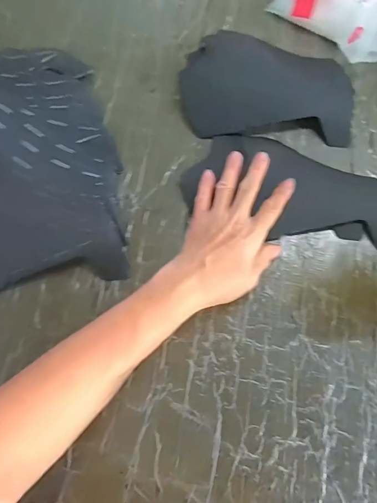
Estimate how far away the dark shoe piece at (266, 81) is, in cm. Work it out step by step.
Edges: (178, 81), (353, 93)
Actual span ≈ 20.8 cm
Span in pixels = √((353 - 178)² + (93 - 81)²) = 175 px
Focal length ≈ 340 px
Depth = focal length × actual span / span in pixels = 340 × 20.8 / 175 = 40.4 cm
